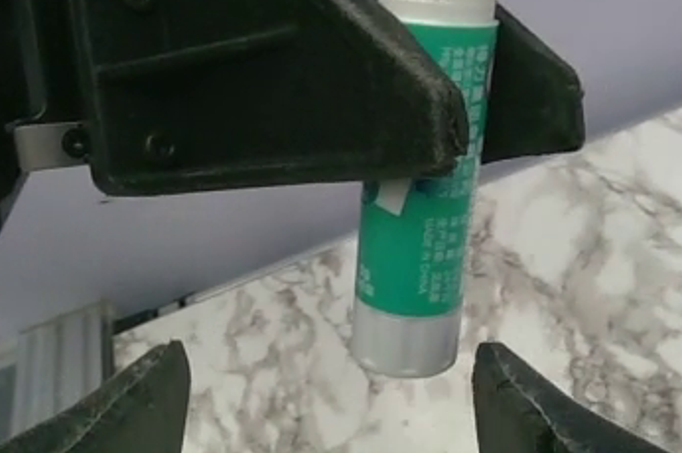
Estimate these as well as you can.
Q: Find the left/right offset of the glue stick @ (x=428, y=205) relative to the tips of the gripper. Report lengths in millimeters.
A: right by 17 millimeters
